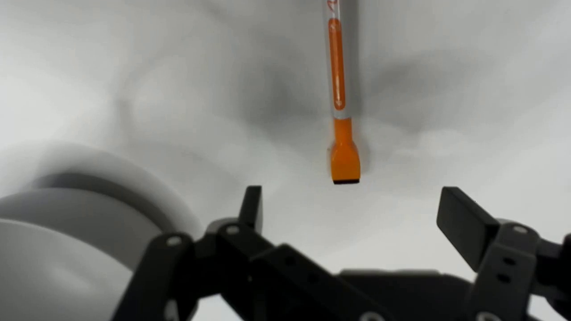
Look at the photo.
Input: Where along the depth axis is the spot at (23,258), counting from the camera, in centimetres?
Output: roughly 26.9 centimetres
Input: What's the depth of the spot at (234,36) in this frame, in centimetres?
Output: roughly 18.2 centimetres
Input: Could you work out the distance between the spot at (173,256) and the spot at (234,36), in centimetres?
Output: roughly 12.8 centimetres
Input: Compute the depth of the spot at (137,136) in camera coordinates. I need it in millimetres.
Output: roughly 222 millimetres
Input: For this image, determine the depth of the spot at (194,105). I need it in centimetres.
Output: roughly 20.6 centimetres
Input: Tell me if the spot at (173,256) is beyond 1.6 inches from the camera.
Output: yes
